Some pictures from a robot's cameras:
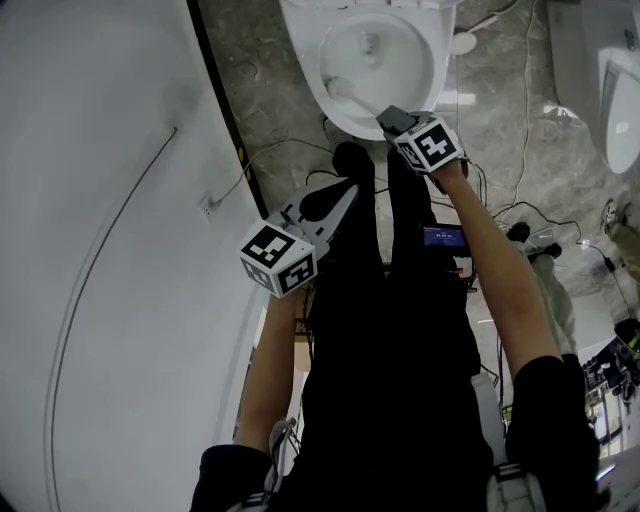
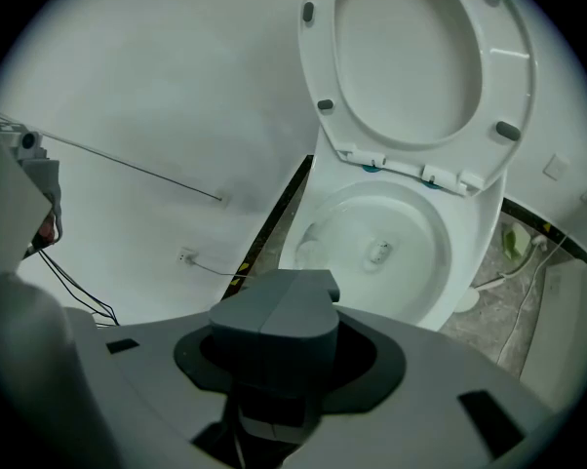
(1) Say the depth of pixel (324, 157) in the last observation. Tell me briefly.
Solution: Estimated at 36.1 cm.
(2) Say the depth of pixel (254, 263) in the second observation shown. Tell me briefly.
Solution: Depth: 93.7 cm.
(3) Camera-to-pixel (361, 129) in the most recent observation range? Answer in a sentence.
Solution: I'd say 25.2 cm.
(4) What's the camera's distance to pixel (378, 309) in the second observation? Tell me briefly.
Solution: Around 29.7 cm.
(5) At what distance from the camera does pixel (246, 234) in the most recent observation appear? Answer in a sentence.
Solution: Its depth is about 83.6 cm.
